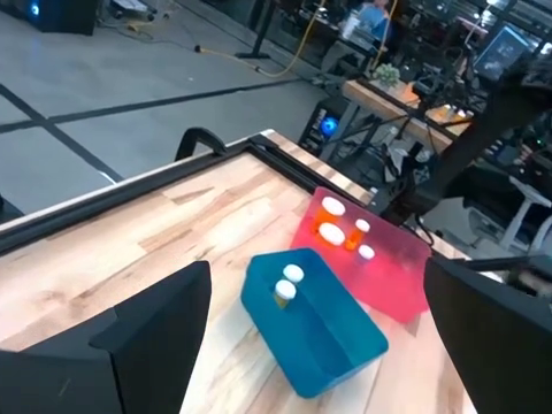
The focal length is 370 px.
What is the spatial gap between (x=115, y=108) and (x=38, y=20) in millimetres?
1194

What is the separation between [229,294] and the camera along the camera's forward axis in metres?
0.524

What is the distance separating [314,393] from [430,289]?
14.89 inches

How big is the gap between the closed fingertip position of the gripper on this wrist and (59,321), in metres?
0.396

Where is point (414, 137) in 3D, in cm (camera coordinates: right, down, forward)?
(72.6, -36.4, 193.8)

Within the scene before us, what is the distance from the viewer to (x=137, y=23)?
3972 mm

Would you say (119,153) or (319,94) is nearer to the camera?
(119,153)

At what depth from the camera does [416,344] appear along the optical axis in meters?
0.599

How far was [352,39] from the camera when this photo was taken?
3597mm

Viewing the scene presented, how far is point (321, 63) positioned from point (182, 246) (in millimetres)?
4613

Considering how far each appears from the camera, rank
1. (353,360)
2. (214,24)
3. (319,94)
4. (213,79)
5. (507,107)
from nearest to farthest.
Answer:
(353,360) < (507,107) < (213,79) < (319,94) < (214,24)

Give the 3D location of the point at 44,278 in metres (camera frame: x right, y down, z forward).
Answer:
(-0.268, 0.083, 0.432)

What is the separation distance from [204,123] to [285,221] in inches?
90.88

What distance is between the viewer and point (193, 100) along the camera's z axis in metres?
3.099

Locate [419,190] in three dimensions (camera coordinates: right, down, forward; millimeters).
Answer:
(285, -33, 736)

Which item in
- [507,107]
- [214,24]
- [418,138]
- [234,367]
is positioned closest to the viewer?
[234,367]

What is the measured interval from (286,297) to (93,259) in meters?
0.253

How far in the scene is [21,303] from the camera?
0.400 meters

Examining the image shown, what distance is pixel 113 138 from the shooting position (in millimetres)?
2232

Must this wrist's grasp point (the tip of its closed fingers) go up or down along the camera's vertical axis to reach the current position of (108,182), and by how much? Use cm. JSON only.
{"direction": "up", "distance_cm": 14.6}

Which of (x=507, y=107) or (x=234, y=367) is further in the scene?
(x=507, y=107)

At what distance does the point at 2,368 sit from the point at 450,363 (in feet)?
2.224

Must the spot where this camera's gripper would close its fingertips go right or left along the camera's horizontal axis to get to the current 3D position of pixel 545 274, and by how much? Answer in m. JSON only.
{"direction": "right", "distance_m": 0.221}

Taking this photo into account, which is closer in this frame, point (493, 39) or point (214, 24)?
point (493, 39)

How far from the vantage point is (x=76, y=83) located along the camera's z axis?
2.544 meters

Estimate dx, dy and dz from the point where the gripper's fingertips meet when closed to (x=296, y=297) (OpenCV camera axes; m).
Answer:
(0.019, 0.119, 0.464)

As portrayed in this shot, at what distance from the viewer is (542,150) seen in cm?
191.2
